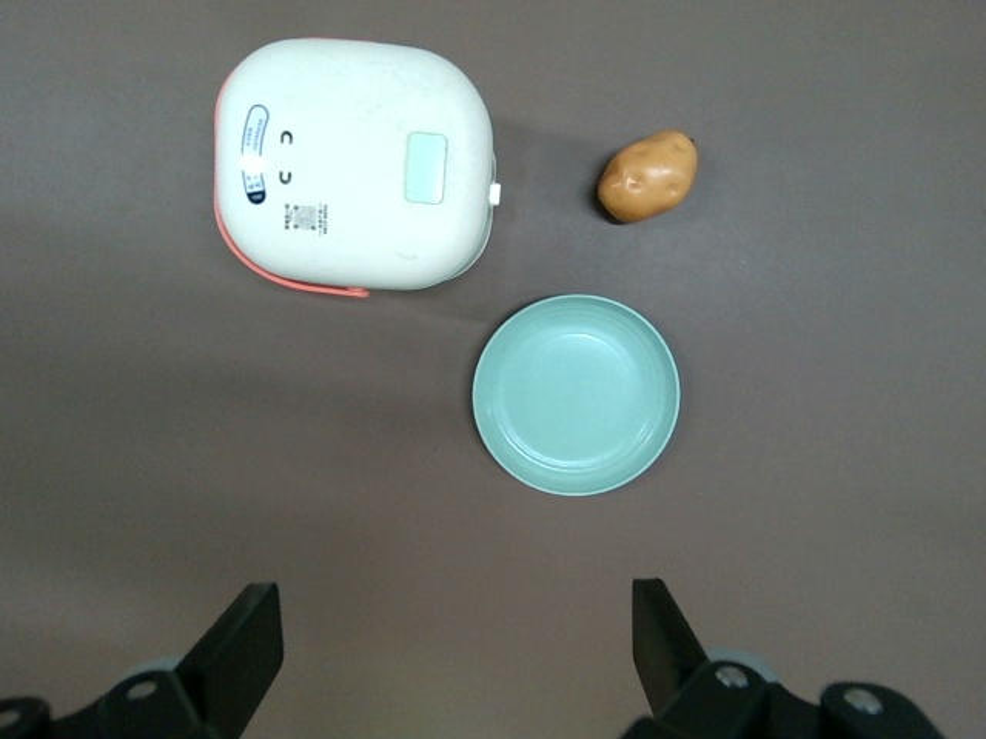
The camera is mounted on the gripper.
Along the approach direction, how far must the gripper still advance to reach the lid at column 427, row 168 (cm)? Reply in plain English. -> Something like 25.5 cm.
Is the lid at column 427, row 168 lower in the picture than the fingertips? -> No.
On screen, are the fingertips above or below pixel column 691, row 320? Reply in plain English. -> In the picture, the fingertips are below pixel column 691, row 320.
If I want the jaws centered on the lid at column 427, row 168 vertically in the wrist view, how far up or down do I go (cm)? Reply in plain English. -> About 15.5 cm up.
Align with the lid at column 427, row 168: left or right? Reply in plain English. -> Left, no doubt.
